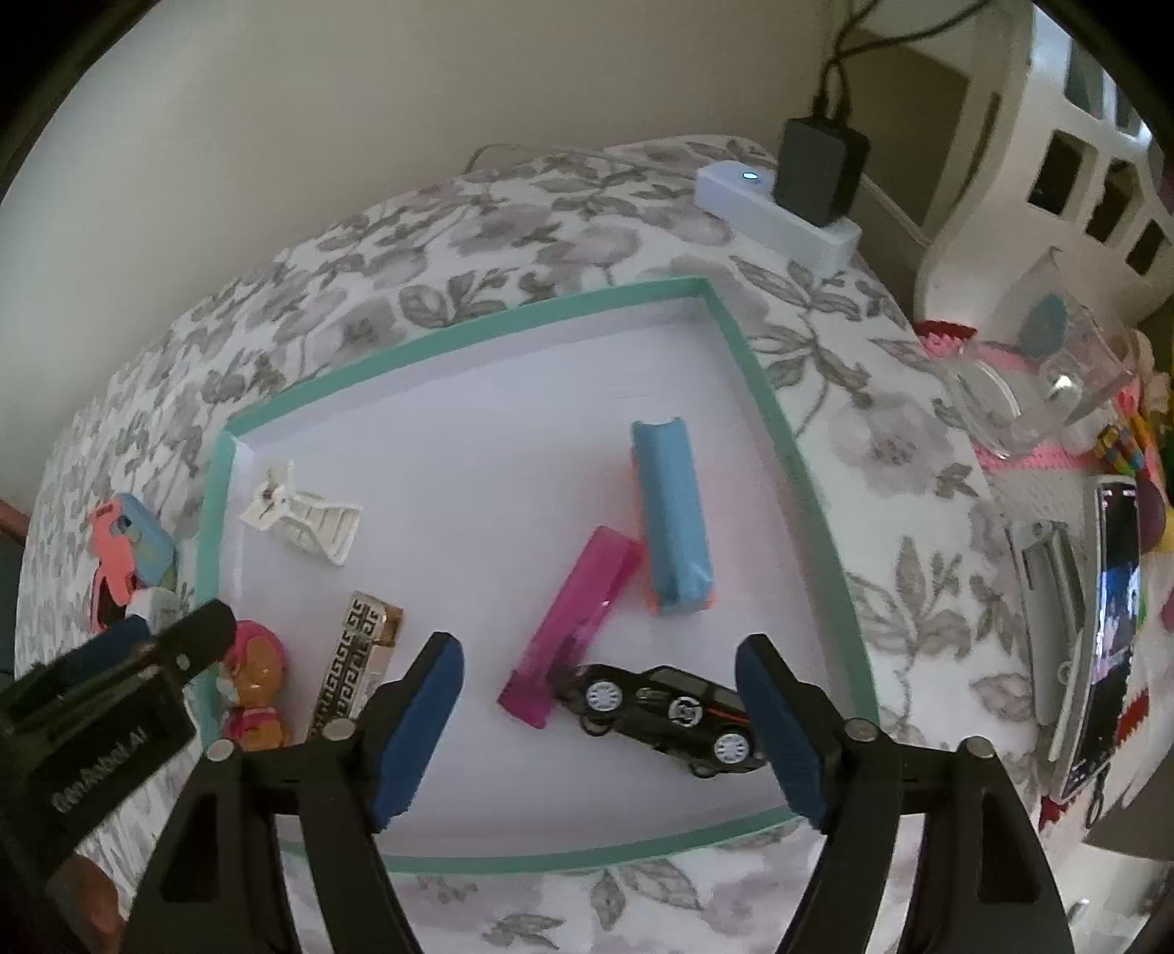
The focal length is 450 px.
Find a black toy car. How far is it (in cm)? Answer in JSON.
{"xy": [670, 710], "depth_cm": 13.1}
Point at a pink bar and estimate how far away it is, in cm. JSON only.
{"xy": [609, 558], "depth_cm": 17.2}
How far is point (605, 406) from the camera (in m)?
0.207
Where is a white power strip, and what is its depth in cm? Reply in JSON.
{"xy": [731, 190], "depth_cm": 23.3}
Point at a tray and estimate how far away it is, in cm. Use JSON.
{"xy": [478, 442], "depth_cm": 20.8}
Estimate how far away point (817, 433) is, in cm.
19.4
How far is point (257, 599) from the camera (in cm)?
19.3
